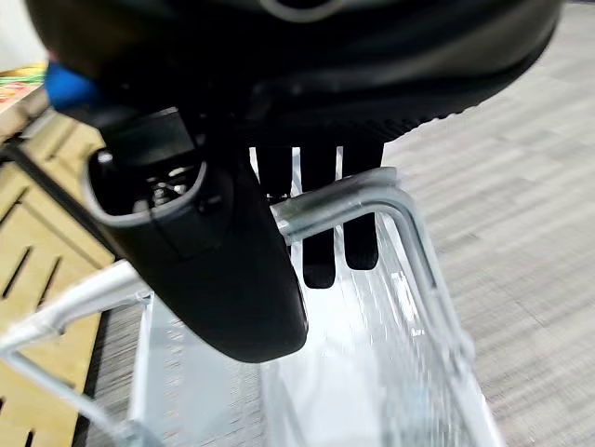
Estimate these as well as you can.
- How much further from the camera does pixel column 79, row 376 appear to be than pixel column 240, row 162?
- 0.724m
- Say the depth of pixel column 438, row 91.
- 0.057m
- At what distance from the camera does pixel column 100, row 205 appear?
- 0.055m
- How far away does pixel column 481, row 375 sit from the point where this was shot?
- 0.594m
- Report the depth value at pixel column 328, row 115.
- 0.058m
- What's the depth of pixel column 562, row 390 in this frame?
- 0.532m
